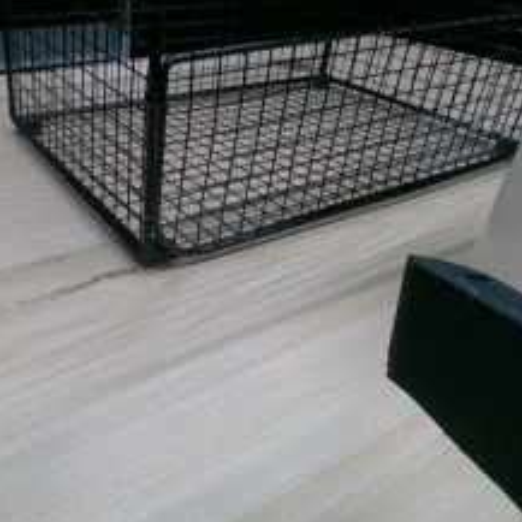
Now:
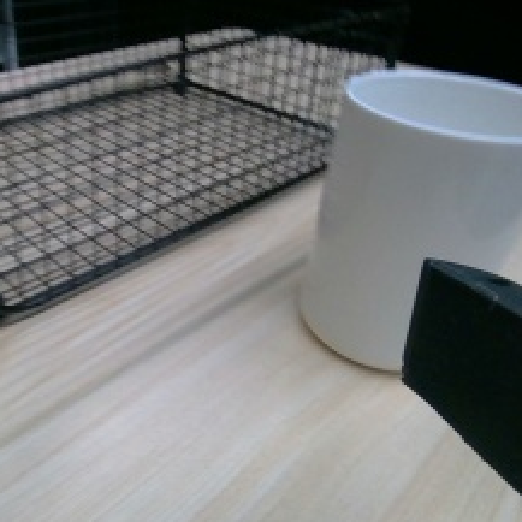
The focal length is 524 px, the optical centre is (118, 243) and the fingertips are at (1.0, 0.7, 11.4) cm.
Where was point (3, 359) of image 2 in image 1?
[176, 294]
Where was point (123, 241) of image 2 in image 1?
[285, 208]
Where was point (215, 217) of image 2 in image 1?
[369, 198]
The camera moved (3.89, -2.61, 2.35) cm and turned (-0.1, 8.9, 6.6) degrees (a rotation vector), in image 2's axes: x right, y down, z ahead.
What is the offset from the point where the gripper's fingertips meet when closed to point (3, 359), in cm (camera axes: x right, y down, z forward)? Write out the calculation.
Same point in image 1: (176, 294)
Lens distortion: small
Without the rotation = (176, 294) rotated by (0.1, -8.9, -6.6) degrees = (100, 290)
Shift in x = 100 - 3 = 97 px
Pixels from centre = 100 - 118 = -18 px
Depth = (focal length * move right - pixels from centre * move ahead) / shift = (524 * 3.89 - (-18) * 2.35) / 97 = (2038.36 - (-42.3)) / 97 = 2080.66 / 97 = 21.5 cm
Right of the camera = (x - centre x) * depth / focal length = (3 - 118) * 21.5 / 524 = -4.7 cm
Down from the camera = (y - centre y) * depth / focal length = (359 - 243) * 21.5 / 524 = 4.8 cm
From the fingertips = (right, down, depth) - fingertips = (-4.7, 4.8, 21.5) - (1.0, 0.7, 11.4) = (-5.7, 4.1, 10.1) cm
Between the fingers? no
